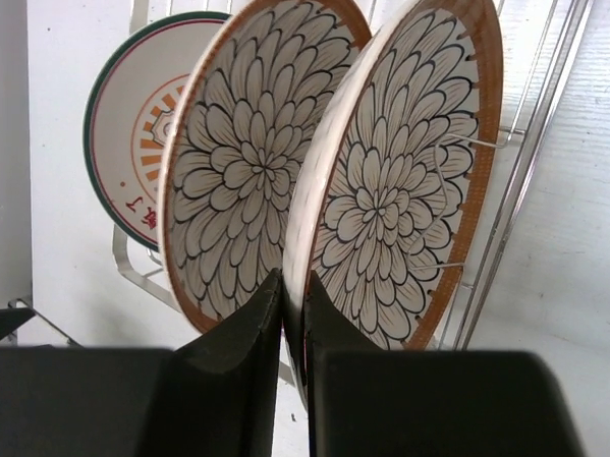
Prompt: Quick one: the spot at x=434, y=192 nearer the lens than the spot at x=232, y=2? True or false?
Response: true

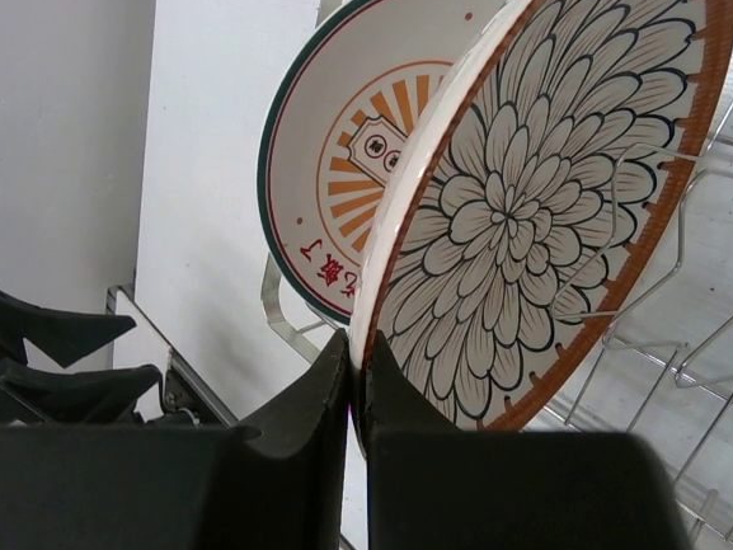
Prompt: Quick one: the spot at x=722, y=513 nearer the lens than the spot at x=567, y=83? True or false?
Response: false

